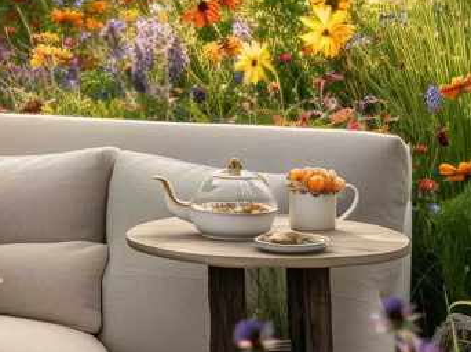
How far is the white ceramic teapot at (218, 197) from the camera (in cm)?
294.3
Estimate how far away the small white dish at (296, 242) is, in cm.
278.1
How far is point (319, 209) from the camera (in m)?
2.914
